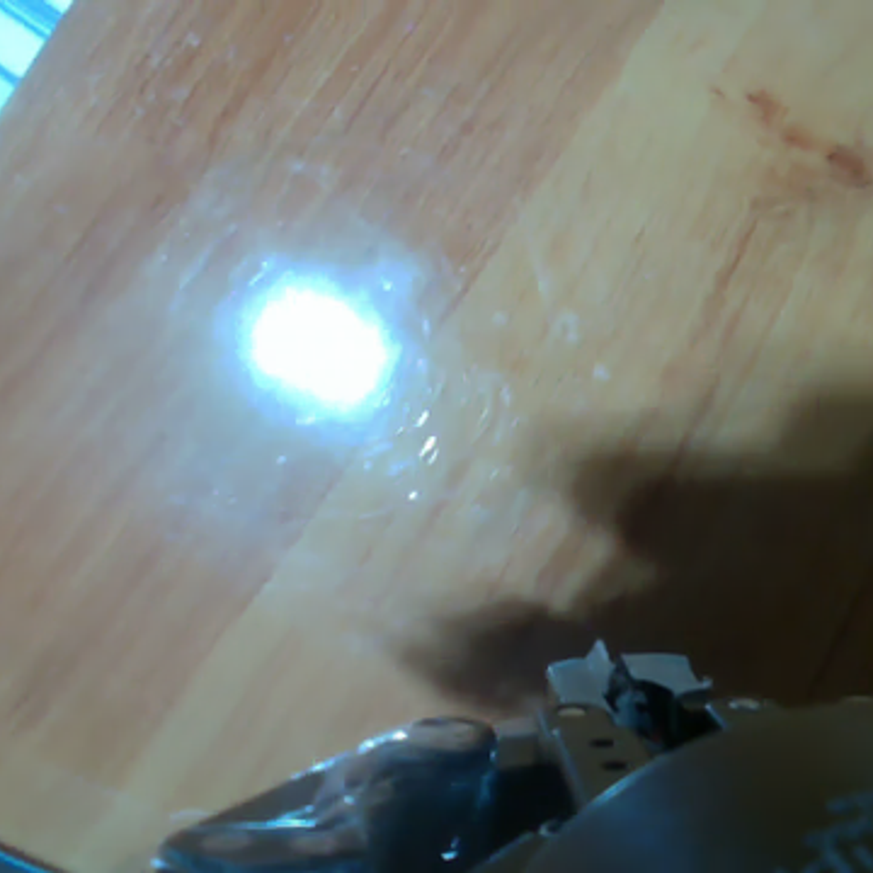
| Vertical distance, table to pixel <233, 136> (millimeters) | 0 |
